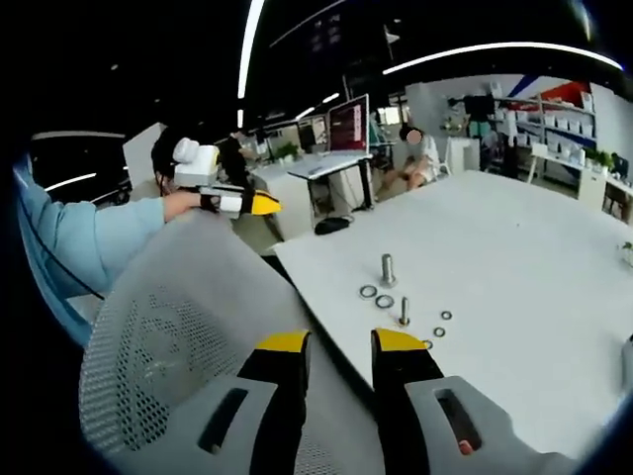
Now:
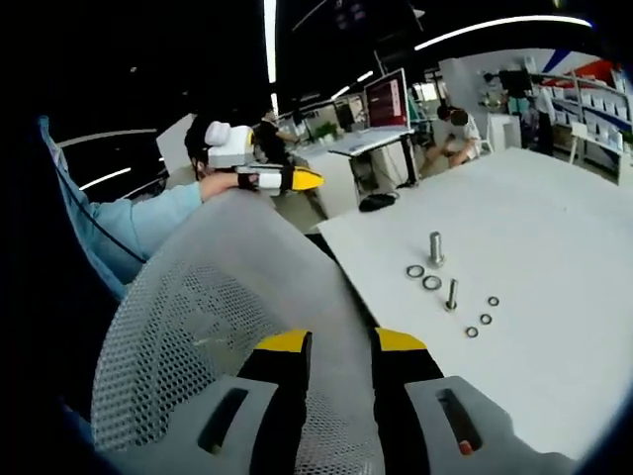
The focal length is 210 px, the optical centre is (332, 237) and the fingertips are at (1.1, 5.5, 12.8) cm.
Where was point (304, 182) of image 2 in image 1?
[262, 207]
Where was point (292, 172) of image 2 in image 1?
[252, 197]
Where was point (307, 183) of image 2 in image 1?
[265, 209]
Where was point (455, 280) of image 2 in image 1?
[406, 298]
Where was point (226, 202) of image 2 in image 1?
[189, 222]
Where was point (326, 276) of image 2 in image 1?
[283, 298]
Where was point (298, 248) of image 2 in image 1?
[255, 270]
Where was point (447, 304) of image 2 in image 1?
[400, 320]
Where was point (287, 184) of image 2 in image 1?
[246, 208]
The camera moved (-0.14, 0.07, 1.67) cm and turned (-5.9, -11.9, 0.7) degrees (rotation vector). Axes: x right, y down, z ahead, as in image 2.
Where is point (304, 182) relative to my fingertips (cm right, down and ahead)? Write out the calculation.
In image 1: (262, 207)
Lens distortion: small
Corrected for the turn = (262, 207) rotated by (5.9, 11.9, -0.7) degrees = (307, 187)
Disparity in y = 187 - 182 = 5 px, too small to triangulate
Depth ≈ 31.4 cm
Right of the camera ≈ -4.3 cm
Down from the camera ≈ -8.5 cm
Offset = (right, down, depth) - fingertips = (-4.3, -8.5, 31.4) - (1.1, 5.5, 12.8) = (-5.4, -14.0, 18.6) cm
Is that point where the fingertips would close? no
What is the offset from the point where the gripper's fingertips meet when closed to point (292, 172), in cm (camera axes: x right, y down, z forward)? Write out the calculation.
In image 1: (252, 197)
Lens distortion: small
Corrected for the turn = (252, 197) rotated by (5.9, 11.9, -0.7) degrees = (297, 178)
Disparity in y = 178 - 172 = 6 px, too small to triangulate
Depth ≈ 30.5 cm
Right of the camera ≈ -6.1 cm
Down from the camera ≈ -9.9 cm
Offset = (right, down, depth) - fingertips = (-6.1, -9.9, 30.5) - (1.1, 5.5, 12.8) = (-7.2, -15.4, 17.7) cm
Is that point where the fingertips would close? no
